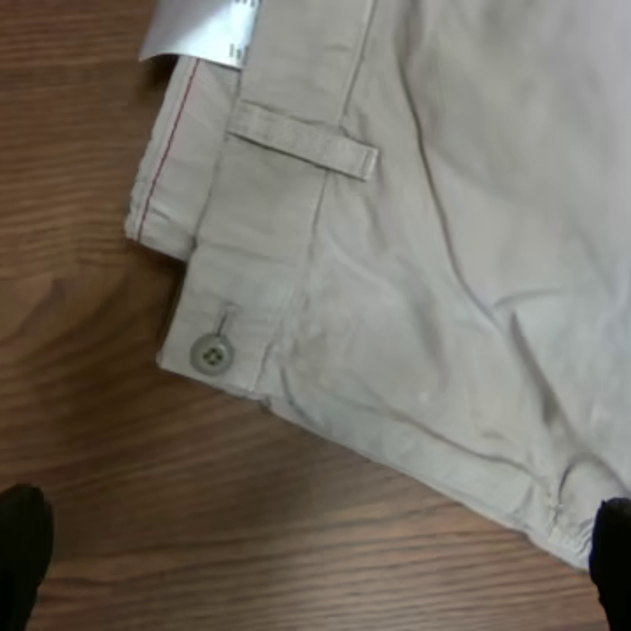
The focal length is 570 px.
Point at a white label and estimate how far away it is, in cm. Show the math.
Location: (202, 28)
Opposite edges: (151, 26), (251, 34)
Apparent span = sqrt((251 - 151)^2 + (34 - 26)^2) = 100 px
Real span ≈ 4.3 cm
Depth = focal length * real span / apparent span = 570 * 4.3 / 100 = 24.5 cm
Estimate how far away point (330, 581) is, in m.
0.257
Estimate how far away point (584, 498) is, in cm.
26.9
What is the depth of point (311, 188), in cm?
25.3
